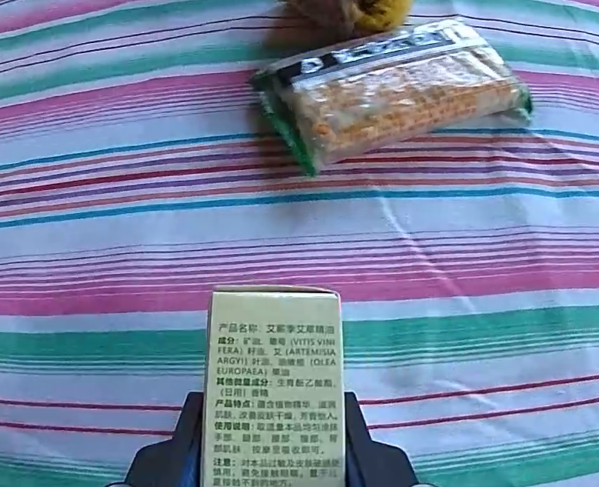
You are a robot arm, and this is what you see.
how far away is pixel column 48, row 469 from the camera in this shot
Answer in millimeters.
Answer:
123 millimeters
Measure the straight-line distance from pixel column 396, row 290 to pixel column 402, row 117. Answer in millimeters.
Answer:
63 millimeters
what is distance of pixel column 308, row 58 to the camera
Answer in millimeters.
Answer:
173 millimeters
Which object, pixel column 307, row 255 or pixel column 277, row 316, has more distance to the camera?
Answer:
Pixel column 307, row 255
What's the camera depth reading for pixel column 402, row 117? Answer in millimeters.
Answer:
165 millimeters
depth of pixel column 590, row 251
Answer in millimeters.
Answer:
155 millimeters
